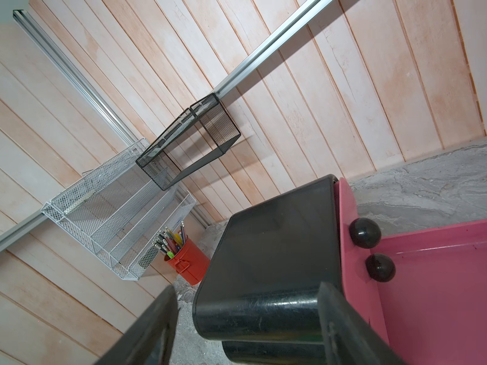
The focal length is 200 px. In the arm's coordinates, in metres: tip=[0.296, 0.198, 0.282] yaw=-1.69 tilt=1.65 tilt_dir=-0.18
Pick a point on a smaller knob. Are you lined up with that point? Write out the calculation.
Smaller knob: pixel (364, 230)
Where the gripper would land if it went straight down: below the picture
Offset right in the picture ≈ 0.071 m
Offset up in the picture ≈ 0.116 m
Picture right, in the arm's axes = (cos(yaw), sin(yaw)) = (cos(-1.69), sin(-1.69)) = (-0.119, -0.993)
Picture up, in the arm's axes = (-sin(yaw), cos(yaw)) = (0.993, -0.119)
Move = offset right * picture right + offset up * picture up = 0.071 * (-0.119, -0.993) + 0.116 * (0.993, -0.119) = (0.107, -0.084) m
New position = tip + move = (0.296, 0.198) + (0.107, -0.084) = (0.403, 0.114) m
Distance to move = sqrt(0.107^2 + (-0.084)^2) = 0.136 m
Lined up (within 0.02 m)? 0.136 >= 0.02, so no
